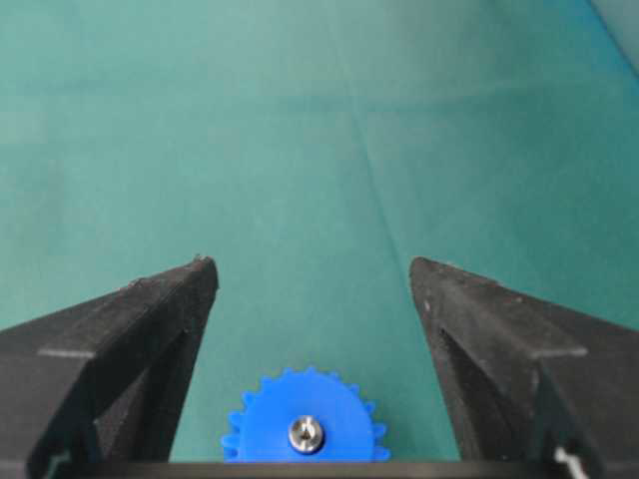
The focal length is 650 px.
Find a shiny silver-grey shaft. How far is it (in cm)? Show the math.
Pixel: (307, 433)
Edge pixels: (306, 415), (306, 454)
Apparent size = 454 − 415 = 39 px
Real size ≈ 1.4 cm
Distance from the camera = focal length × real size ÷ apparent size = 650 × 1.4 ÷ 39 = 23.3 cm
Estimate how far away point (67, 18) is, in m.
0.41
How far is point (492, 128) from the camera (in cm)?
38.5
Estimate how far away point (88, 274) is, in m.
0.31
